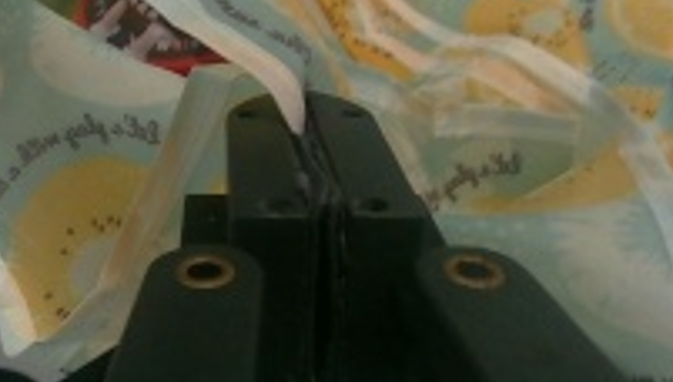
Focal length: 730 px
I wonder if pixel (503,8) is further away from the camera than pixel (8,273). yep
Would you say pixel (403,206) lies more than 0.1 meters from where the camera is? nope
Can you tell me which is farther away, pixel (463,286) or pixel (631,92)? pixel (631,92)
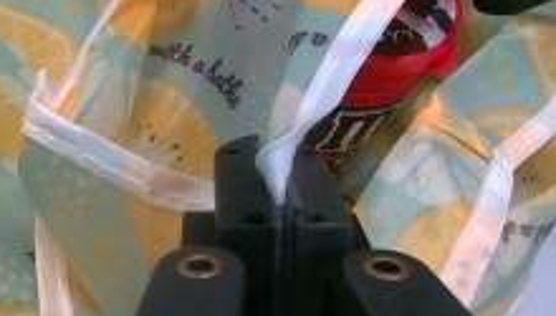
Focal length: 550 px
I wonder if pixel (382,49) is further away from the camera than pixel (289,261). yep
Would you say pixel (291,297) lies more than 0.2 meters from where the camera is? nope
